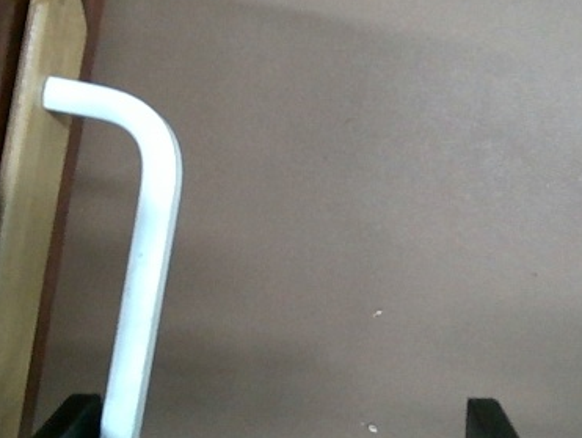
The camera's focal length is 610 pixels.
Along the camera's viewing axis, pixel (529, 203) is 28.1 cm out.
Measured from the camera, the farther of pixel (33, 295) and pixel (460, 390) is pixel (460, 390).
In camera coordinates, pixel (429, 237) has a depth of 28.3 cm.
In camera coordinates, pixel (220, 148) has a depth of 28.4 cm.
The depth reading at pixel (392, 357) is 28.5 cm.
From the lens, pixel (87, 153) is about 28.6 cm away.
